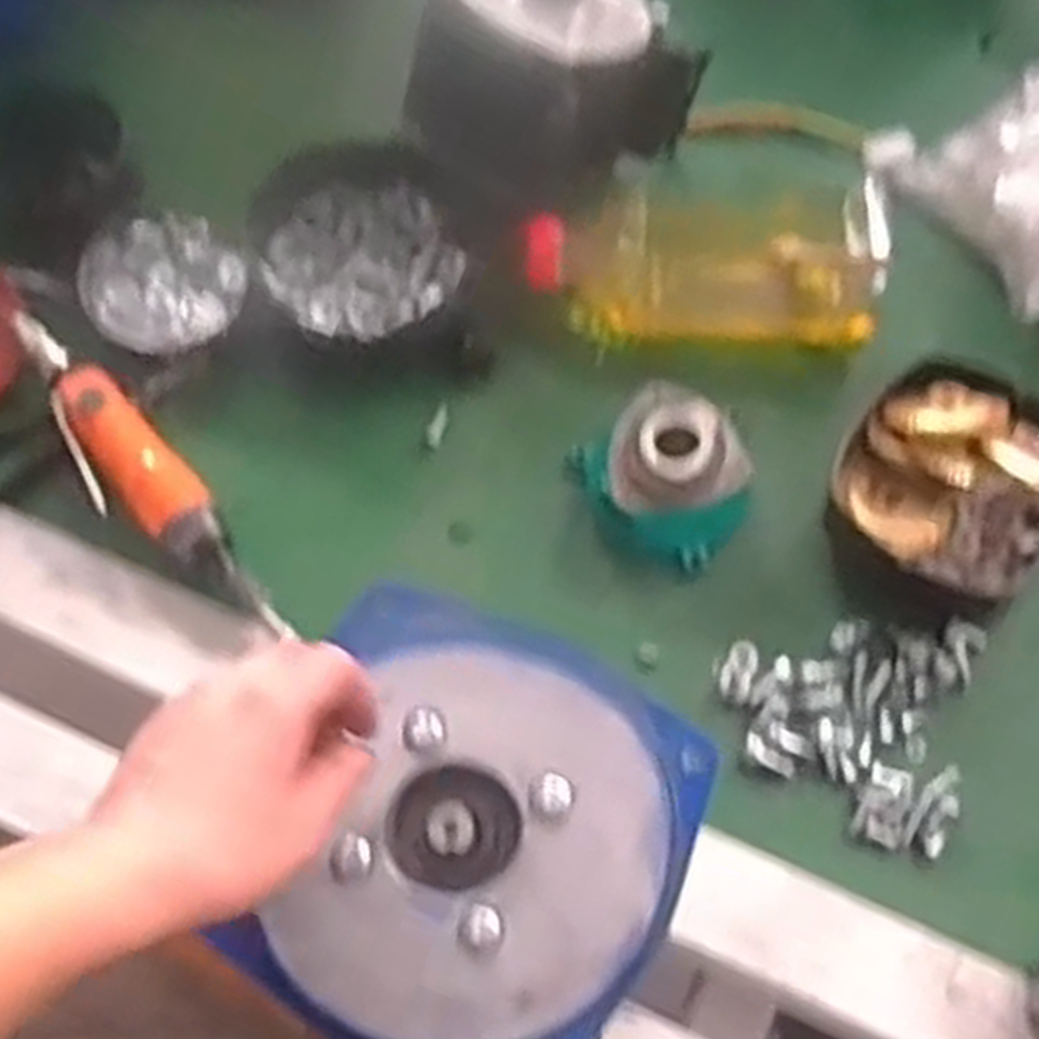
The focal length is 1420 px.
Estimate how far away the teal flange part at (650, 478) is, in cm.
84.8
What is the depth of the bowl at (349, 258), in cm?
88.8
